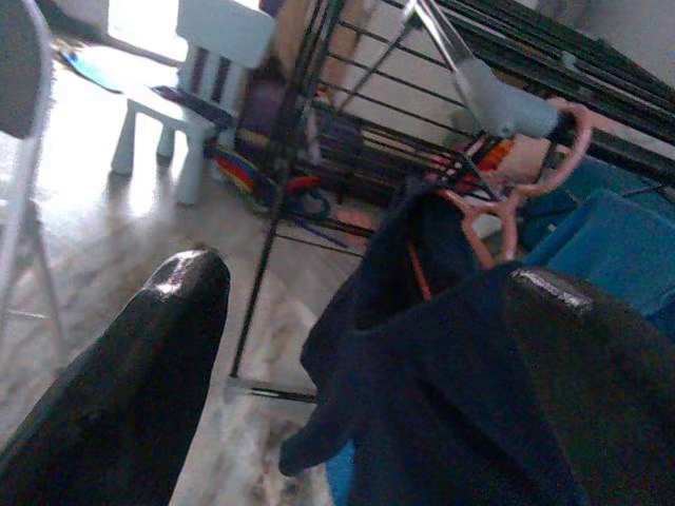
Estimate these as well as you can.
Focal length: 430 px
* **depth to the spot at pixel column 245, row 481:** 81.3 centimetres.
* **nearest pick (the spot at pixel column 647, row 344, the spot at pixel column 280, row 394):** The spot at pixel column 647, row 344.
* **the spot at pixel column 24, row 59 depth value:** 47.2 centimetres.
* **camera-to-spot at pixel column 525, row 327 distance:** 9.3 centimetres.
* **est. distance the spot at pixel column 280, row 394 to the spot at pixel column 525, row 327:** 93.8 centimetres.
* **the spot at pixel column 186, row 323 observed depth:** 7.4 centimetres.
* **distance from camera to the spot at pixel column 257, row 441:** 87.9 centimetres.
* **Euclidean the spot at pixel column 186, row 323–the spot at pixel column 647, row 344:** 7.4 centimetres.
